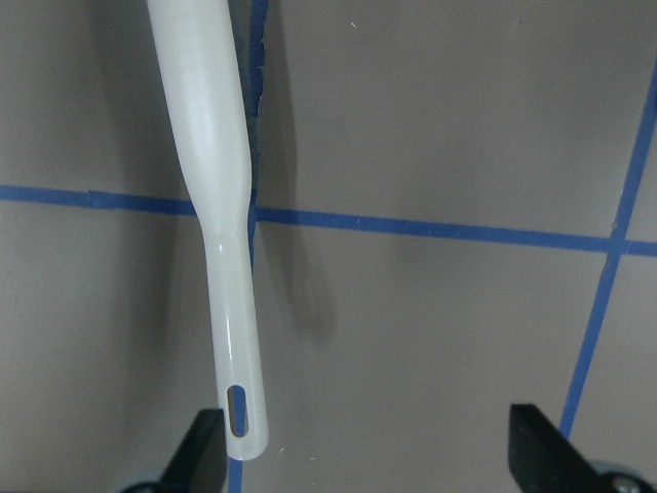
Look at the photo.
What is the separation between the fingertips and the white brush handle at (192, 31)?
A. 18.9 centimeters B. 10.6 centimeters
A. 18.9 centimeters
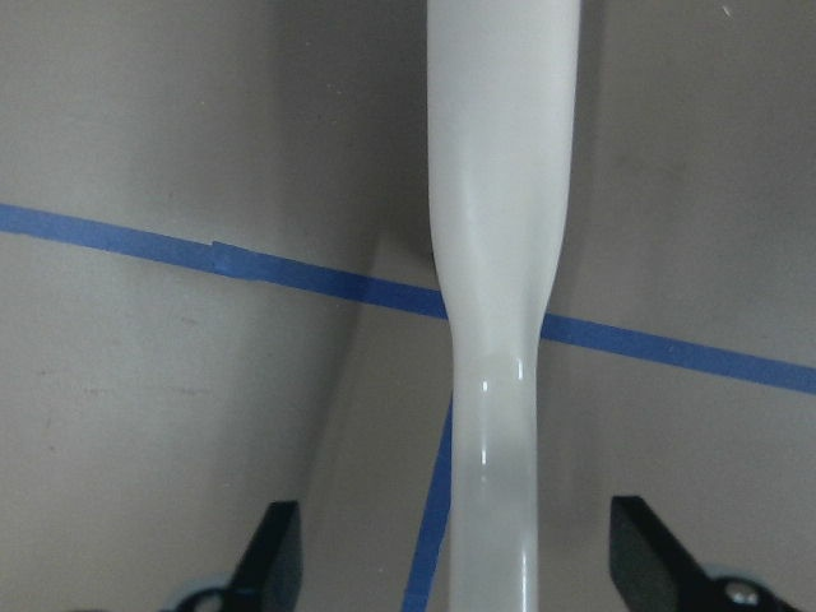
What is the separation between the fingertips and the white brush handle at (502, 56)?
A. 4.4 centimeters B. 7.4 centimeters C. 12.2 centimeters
C. 12.2 centimeters
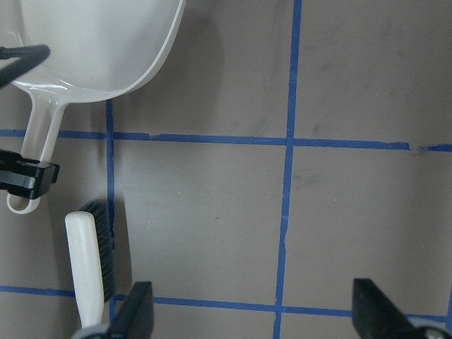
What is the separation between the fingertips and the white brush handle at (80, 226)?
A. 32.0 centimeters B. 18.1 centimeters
A. 32.0 centimeters
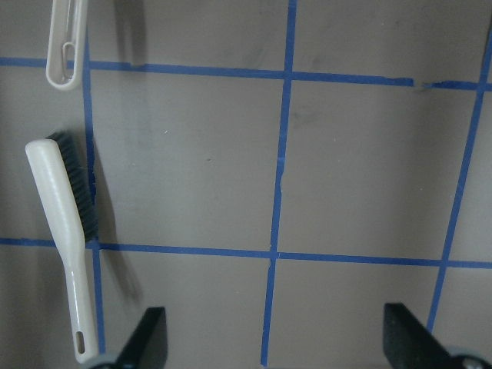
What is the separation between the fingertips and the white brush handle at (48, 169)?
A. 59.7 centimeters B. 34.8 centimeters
B. 34.8 centimeters
